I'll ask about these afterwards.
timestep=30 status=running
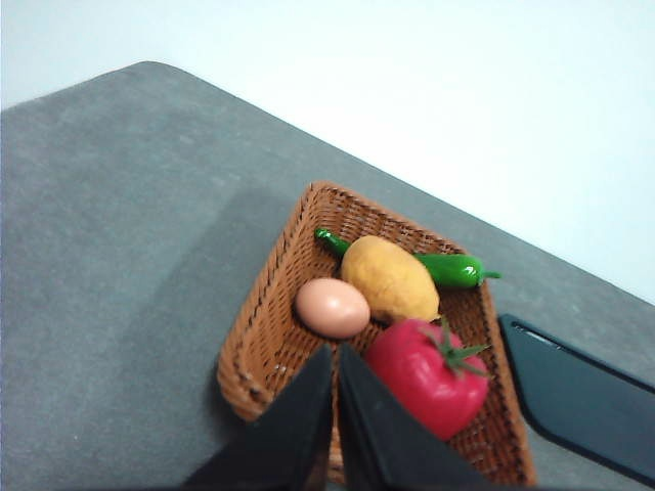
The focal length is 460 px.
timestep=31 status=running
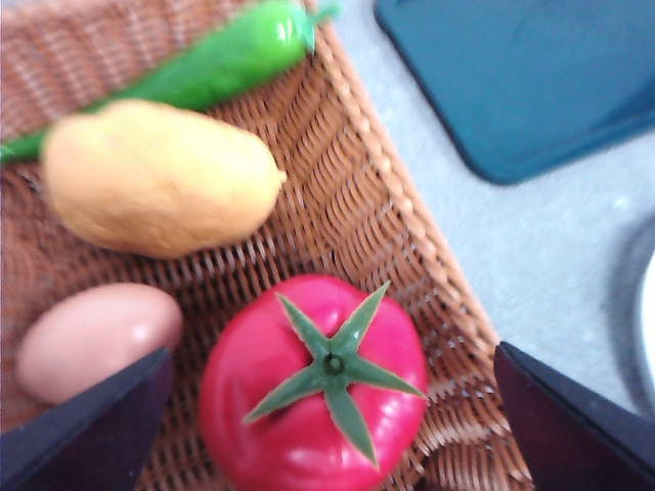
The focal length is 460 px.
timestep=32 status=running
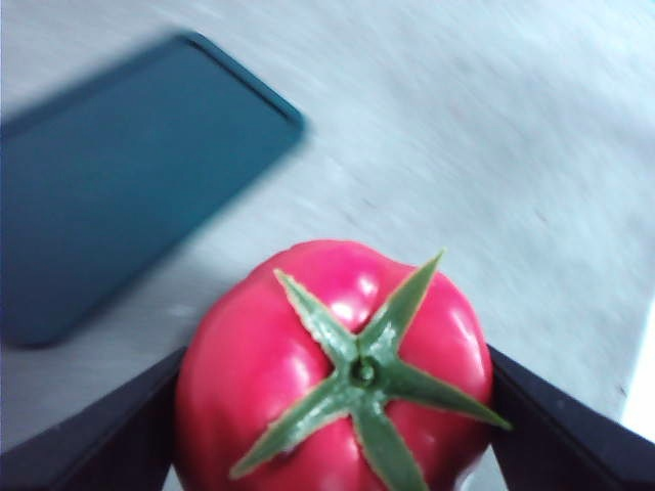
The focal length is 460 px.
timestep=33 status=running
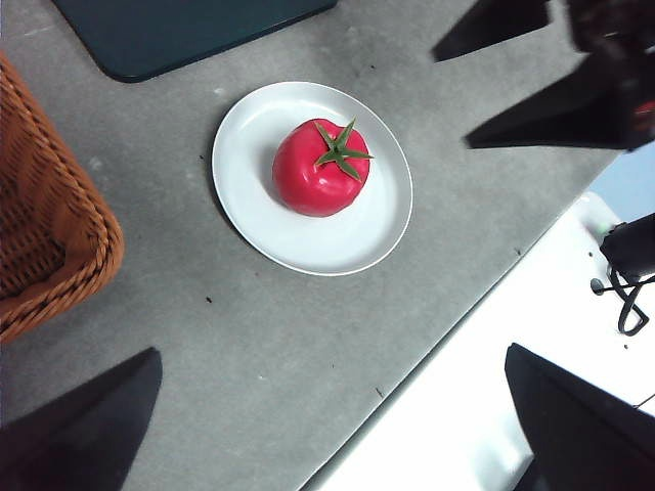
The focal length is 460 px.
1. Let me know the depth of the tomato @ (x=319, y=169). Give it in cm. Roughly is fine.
approximately 36cm
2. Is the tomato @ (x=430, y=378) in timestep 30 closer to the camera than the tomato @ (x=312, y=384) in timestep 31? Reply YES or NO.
NO
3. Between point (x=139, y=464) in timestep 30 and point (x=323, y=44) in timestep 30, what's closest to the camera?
point (x=139, y=464) in timestep 30
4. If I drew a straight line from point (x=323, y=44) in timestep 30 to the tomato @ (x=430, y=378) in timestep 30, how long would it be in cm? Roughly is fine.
approximately 55cm
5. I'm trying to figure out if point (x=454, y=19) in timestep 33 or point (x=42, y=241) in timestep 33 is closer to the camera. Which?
point (x=42, y=241) in timestep 33
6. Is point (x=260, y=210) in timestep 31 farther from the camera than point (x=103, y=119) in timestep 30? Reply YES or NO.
NO
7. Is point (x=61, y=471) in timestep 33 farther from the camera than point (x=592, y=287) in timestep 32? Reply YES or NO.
NO
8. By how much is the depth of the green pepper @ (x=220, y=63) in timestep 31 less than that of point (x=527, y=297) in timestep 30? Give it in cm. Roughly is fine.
41cm
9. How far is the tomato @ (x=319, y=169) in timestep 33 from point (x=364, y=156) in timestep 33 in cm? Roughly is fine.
approximately 4cm
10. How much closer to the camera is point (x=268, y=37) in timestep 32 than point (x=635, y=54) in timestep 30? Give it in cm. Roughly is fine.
20cm
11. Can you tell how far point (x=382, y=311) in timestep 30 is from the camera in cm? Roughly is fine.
approximately 38cm
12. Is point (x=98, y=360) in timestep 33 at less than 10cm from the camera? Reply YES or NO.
NO
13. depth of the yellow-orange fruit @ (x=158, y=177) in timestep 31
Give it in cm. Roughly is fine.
approximately 18cm
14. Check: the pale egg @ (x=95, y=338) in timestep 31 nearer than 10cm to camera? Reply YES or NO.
NO
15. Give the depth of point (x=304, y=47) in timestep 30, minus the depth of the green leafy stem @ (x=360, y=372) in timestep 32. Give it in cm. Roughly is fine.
58cm
